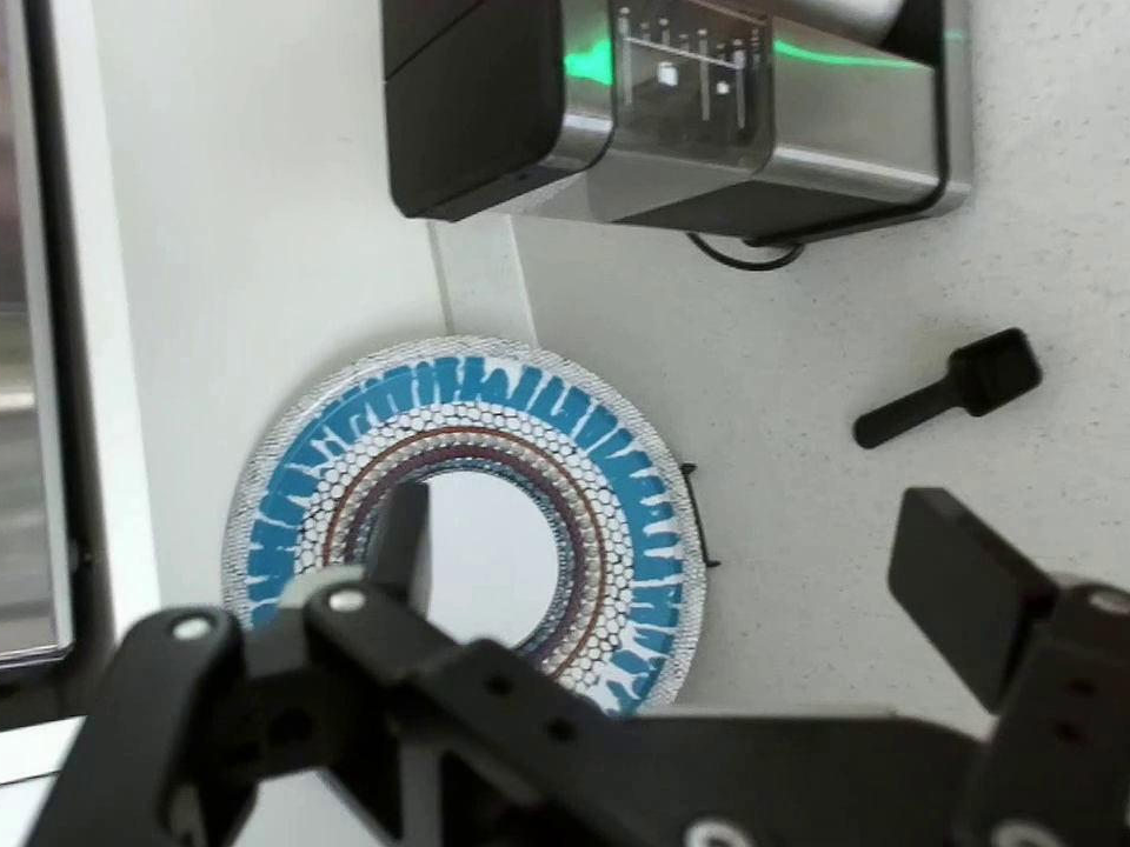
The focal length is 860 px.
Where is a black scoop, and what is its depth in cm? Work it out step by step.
Position in the image: (951, 387)
Edges: (855, 440), (1031, 351)
Size in pixels = √((1031 - 855)² + (440 - 351)²) = 197 px
Physical size ≈ 13.8 cm
Depth = focal length · physical size / size in pixels = 860 · 13.8 / 197 = 60.2 cm
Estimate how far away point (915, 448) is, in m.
0.62
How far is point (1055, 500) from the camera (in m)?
0.54
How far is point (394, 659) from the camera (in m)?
0.10
